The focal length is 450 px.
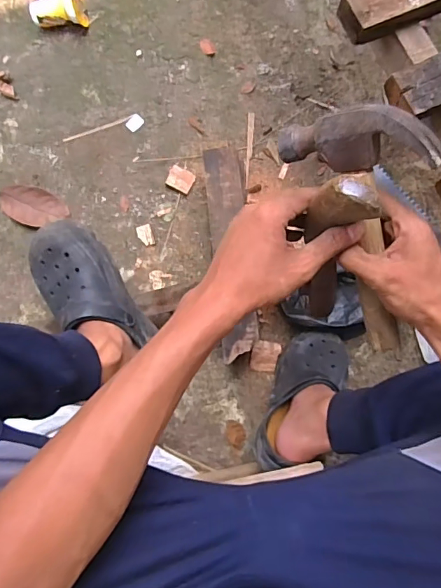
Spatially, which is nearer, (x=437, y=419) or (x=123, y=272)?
(x=437, y=419)

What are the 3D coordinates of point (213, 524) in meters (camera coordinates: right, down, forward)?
(-0.006, 0.184, 0.379)

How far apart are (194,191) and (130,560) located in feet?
2.01

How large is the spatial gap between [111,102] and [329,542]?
0.80m

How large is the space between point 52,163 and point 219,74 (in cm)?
36.7

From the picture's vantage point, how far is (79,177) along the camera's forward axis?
842 mm

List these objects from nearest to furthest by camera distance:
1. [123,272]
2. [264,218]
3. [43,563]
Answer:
[43,563] → [264,218] → [123,272]

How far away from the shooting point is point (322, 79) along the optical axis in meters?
0.85

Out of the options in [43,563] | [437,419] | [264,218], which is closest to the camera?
[43,563]

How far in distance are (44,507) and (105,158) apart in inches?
27.19

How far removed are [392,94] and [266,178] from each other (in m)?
0.33

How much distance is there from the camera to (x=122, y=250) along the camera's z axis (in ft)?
2.72

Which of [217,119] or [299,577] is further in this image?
[217,119]

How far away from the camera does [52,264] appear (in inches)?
25.02

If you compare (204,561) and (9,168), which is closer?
(204,561)

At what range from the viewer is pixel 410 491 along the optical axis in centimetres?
40.1

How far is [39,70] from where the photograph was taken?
2.780 feet

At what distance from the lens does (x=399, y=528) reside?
15.65 inches

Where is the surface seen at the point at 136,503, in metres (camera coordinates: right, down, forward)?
(-0.070, 0.171, 0.386)

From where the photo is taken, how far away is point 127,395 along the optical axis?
328 millimetres

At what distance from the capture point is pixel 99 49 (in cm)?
85.2

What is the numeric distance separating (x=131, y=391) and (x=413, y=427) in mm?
347

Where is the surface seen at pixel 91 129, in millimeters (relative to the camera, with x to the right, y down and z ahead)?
(-251, -322, 852)
